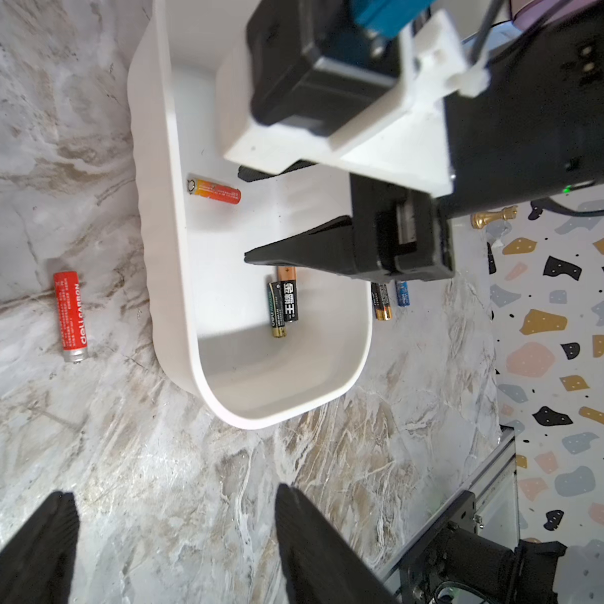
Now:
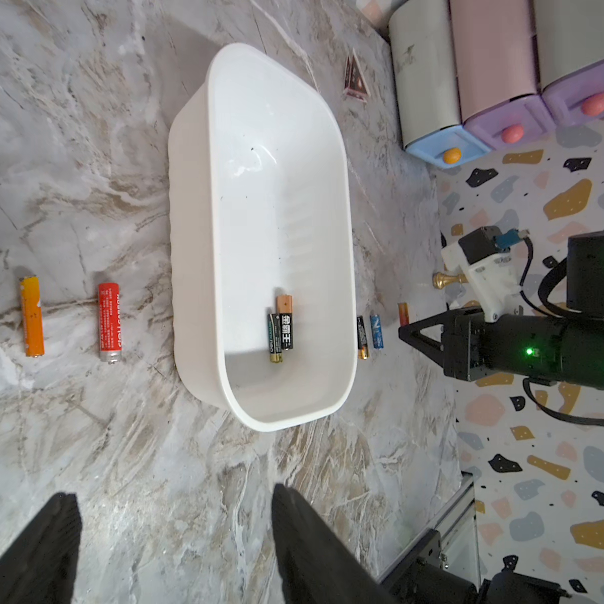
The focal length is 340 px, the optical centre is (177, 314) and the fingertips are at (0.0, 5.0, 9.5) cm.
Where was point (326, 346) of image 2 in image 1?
[334, 316]
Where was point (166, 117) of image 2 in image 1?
[124, 57]
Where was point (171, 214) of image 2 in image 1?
[136, 179]
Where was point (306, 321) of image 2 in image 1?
[312, 288]
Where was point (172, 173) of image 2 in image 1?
[132, 128]
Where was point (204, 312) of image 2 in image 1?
[175, 299]
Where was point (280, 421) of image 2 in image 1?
[277, 414]
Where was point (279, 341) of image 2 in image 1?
[281, 313]
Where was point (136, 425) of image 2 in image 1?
[115, 425]
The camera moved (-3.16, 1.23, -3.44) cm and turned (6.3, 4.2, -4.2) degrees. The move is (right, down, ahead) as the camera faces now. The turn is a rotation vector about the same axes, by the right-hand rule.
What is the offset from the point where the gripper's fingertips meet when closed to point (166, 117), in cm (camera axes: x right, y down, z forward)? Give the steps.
Same point in image 1: (124, 57)
Lens distortion: small
Corrected for the turn = (124, 57) rotated by (-6.3, -4.2, 4.2) degrees = (120, 105)
Parallax in x = 120 - 166 = -46 px
Pixels from centre = 120 - 177 = -57 px
Depth = (focal length · move right - pixels from centre · move ahead) / parallax = (340 · (-3.16) - (-57) · (-3.44)) / (-46) = (-1074.4 - 196.08) / (-46) = -1270.48 / (-46) = 27.6 cm
Right of the camera ≈ -0.8 cm
Down from the camera ≈ -15.0 cm
From the fingertips = (right, down, depth) - fingertips = (-0.8, -15.0, 27.6) - (0.0, 5.0, 9.5) = (-0.8, -20.0, 18.1) cm
Between the fingers? no
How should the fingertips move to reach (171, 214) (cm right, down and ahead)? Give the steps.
Same point in image 1: (136, 179)
Lens distortion: small
Corrected for the turn = (136, 179) rotated by (-6.3, -4.2, 4.2) degrees = (121, 216)
Parallax in x = 121 - 171 = -50 px
Pixels from centre = 121 - 177 = -56 px
Depth = (focal length · move right - pixels from centre · move ahead) / parallax = (340 · (-3.16) - (-56) · (-3.44)) / (-50) = (-1074.4 - 192.64) / (-50) = -1267.04 / (-50) = 25.3 cm
Right of the camera ≈ -0.5 cm
Down from the camera ≈ -7.0 cm
From the fingertips = (right, down, depth) - fingertips = (-0.5, -7.0, 25.3) - (0.0, 5.0, 9.5) = (-0.5, -12.0, 15.8) cm
Between the fingers? no
